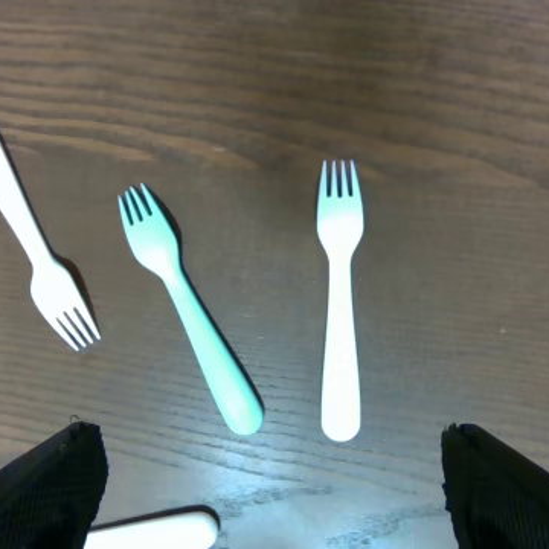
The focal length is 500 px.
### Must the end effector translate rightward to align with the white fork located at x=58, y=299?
nope

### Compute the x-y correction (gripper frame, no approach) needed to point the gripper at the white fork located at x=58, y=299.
left: 12.3 cm, down: 6.8 cm

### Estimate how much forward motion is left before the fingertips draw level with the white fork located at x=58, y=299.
about 18.3 cm

